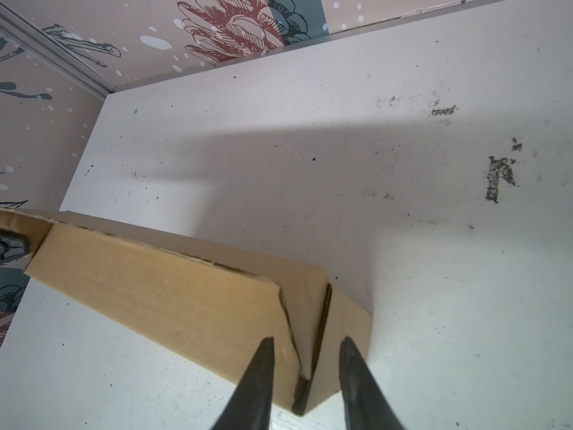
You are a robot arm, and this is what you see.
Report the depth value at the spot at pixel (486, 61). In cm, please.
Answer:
25.8 centimetres.
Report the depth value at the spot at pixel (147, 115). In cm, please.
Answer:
55.1 centimetres.
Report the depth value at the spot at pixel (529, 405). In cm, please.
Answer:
17.6 centimetres.
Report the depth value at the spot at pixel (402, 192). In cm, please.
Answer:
26.2 centimetres.
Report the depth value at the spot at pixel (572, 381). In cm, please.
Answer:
16.8 centimetres.
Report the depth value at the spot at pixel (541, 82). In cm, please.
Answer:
22.8 centimetres.
